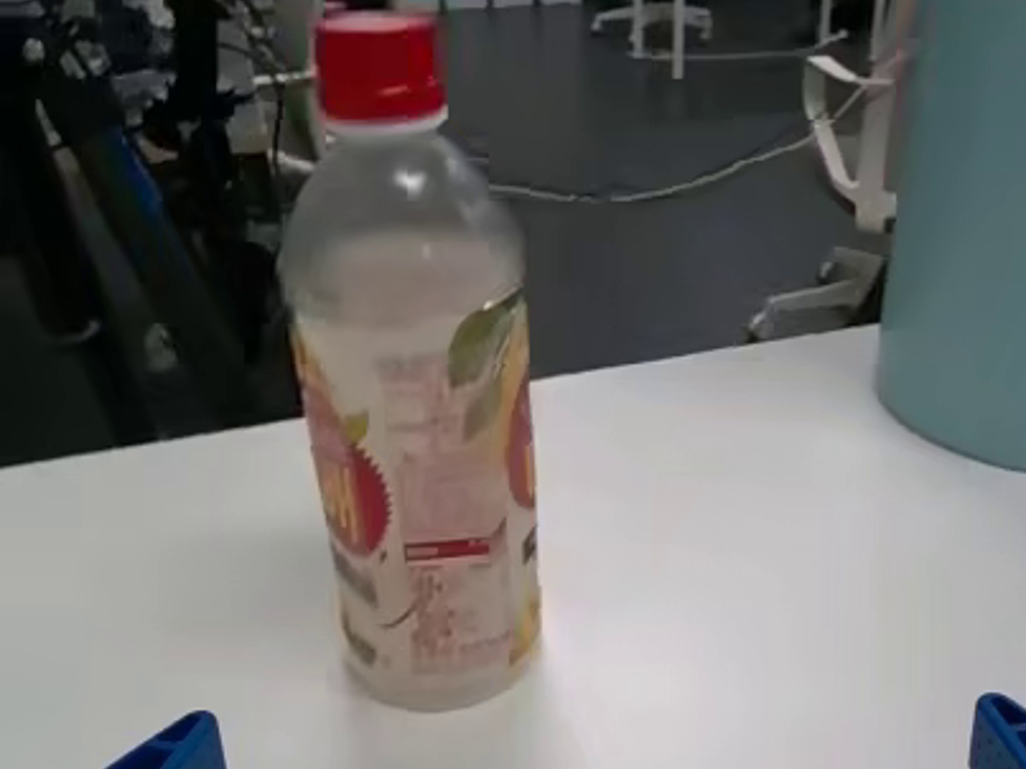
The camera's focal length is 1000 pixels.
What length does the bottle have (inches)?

Looks like 8 inches.

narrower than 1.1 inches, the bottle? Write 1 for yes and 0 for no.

0

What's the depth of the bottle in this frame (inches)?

It's roughly 11 inches from the lens.

